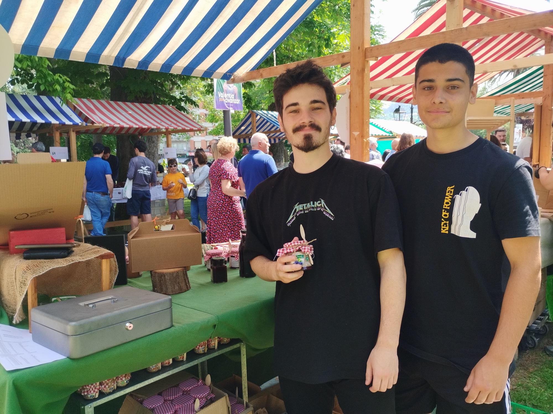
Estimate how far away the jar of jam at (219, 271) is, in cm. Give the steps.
Opposite edges: (217, 256), (219, 282)
Actual size: about 15.7 cm
Apparent size = sqrt((219 - 217)^2 + (282 - 256)^2) = 26 px
Focal length: about 420 px
Depth = focal length * actual size / apparent size = 420 * 15.7 / 26 = 253.6 cm
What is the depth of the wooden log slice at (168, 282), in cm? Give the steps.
Opposite edges: (151, 281), (189, 281)
Actual size: about 20.6 cm
Apparent size = 189 - 151 = 38 px
Depth = focal length * actual size / apparent size = 420 * 20.6 / 38 = 227.7 cm
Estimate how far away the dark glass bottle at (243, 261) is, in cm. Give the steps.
Opposite edges: (240, 230), (250, 277)
Actual size: about 30.5 cm
Apparent size = sqrt((250 - 240)^2 + (277 - 230)^2) = 48 px
Depth = focal length * actual size / apparent size = 420 * 30.5 / 48 = 266.9 cm
